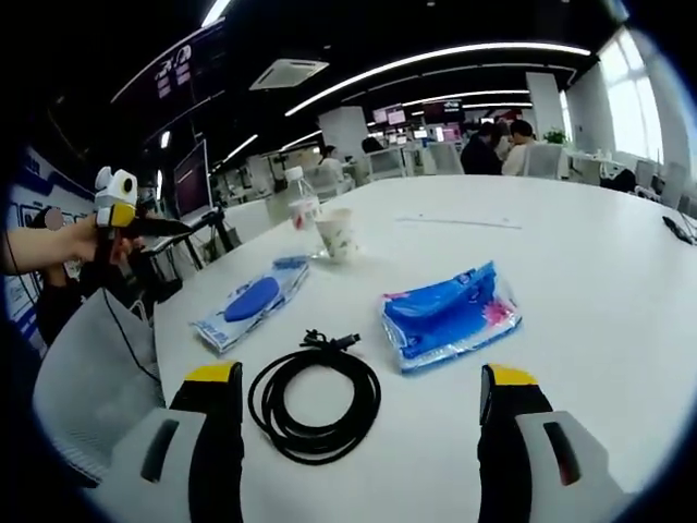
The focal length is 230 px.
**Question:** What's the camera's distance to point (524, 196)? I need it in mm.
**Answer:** 504 millimetres.

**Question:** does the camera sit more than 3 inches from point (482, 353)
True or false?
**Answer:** True.

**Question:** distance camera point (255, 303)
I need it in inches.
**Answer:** 12.4 inches.

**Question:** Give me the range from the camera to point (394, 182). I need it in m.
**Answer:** 1.013 metres.

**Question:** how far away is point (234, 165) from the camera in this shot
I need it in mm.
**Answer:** 4327 millimetres.

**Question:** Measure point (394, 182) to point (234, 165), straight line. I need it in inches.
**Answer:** 191.2 inches.

